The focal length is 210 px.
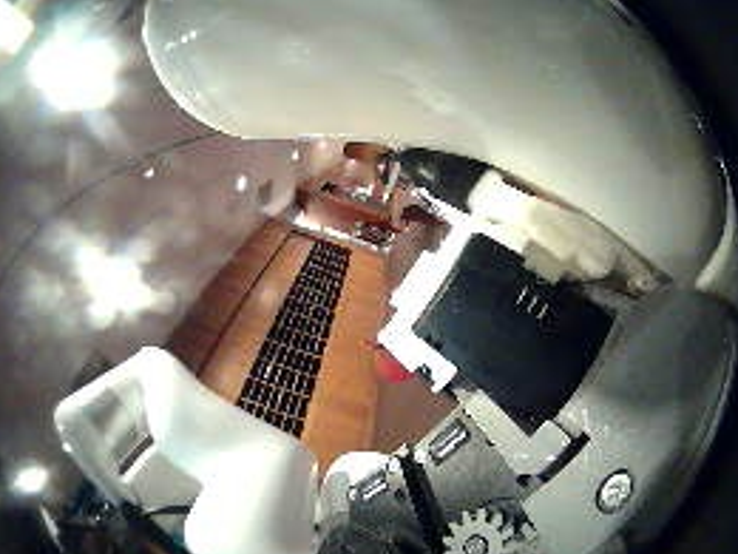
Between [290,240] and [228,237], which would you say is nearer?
[228,237]

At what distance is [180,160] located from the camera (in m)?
1.637

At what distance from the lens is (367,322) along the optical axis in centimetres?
357.8

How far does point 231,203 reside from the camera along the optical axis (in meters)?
2.807

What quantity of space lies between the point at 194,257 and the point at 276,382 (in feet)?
6.861

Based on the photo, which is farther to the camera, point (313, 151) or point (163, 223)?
point (313, 151)

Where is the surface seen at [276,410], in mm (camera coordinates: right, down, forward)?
(-1215, 1782, 2440)

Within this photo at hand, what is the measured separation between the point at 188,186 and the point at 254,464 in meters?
2.941

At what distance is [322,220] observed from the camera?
4864mm

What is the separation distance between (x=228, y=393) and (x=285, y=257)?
2462 millimetres

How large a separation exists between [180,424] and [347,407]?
3108mm

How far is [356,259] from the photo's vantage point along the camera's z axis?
4342 mm

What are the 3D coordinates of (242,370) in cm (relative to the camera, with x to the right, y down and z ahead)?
(-171.6, 127.6, 252.2)

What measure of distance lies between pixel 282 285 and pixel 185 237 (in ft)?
5.494

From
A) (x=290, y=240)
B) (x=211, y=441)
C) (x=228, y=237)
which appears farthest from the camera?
(x=290, y=240)

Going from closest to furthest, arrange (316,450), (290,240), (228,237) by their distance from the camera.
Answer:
1. (316,450)
2. (228,237)
3. (290,240)

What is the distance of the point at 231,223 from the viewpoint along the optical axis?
2995mm

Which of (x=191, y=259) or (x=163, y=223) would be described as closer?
(x=163, y=223)

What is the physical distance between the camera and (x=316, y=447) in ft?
7.489

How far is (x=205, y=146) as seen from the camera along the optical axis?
1.886m

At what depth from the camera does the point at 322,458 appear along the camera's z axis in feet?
7.275

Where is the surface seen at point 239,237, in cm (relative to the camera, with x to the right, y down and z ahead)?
(-221.5, -71.2, 335.8)

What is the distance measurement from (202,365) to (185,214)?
6.584 feet
